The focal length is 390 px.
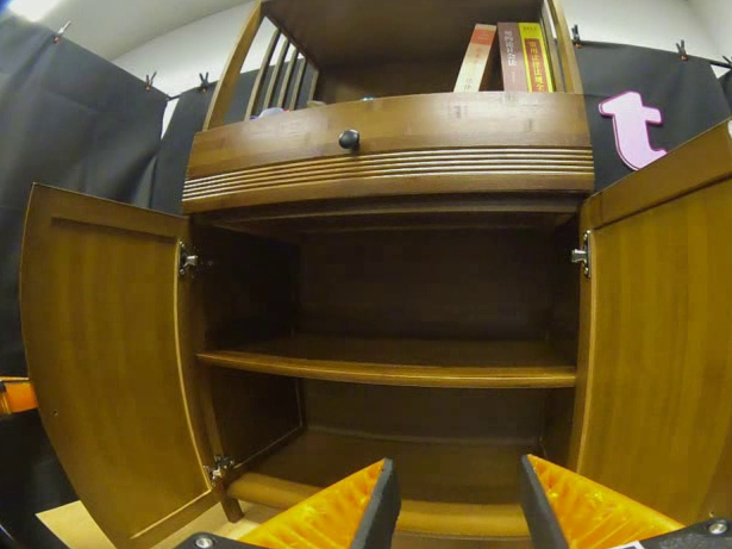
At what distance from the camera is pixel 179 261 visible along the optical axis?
20.87 inches

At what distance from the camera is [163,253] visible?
50.9 cm

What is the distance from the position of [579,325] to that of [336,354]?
385mm

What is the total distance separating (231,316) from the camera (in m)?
0.669

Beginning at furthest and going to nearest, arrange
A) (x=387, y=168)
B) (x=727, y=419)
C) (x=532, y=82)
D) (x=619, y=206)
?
(x=532, y=82)
(x=387, y=168)
(x=619, y=206)
(x=727, y=419)

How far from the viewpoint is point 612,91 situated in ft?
2.781

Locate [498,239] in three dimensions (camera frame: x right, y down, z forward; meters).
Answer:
(0.282, -0.086, 0.780)

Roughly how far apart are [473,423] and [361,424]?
28.4 centimetres

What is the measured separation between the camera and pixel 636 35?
3.636 feet

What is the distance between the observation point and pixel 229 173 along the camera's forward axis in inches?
20.13

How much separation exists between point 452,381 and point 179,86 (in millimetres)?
1741

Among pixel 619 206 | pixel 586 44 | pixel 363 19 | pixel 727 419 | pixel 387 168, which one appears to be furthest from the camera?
pixel 586 44

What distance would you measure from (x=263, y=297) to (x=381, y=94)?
25.47 inches

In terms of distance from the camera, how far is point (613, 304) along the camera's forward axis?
0.308 m

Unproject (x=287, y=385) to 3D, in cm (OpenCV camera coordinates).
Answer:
(-19.6, 29.4, 86.4)

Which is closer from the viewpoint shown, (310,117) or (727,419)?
(727,419)

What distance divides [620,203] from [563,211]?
0.110 m

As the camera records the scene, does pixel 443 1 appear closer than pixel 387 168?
No

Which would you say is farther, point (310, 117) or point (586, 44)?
point (586, 44)

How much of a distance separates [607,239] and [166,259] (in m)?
0.575

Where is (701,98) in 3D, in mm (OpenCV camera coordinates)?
(1016, -670, 723)

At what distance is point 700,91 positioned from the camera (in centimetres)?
72.4

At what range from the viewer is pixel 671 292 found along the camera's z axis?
0.664 feet
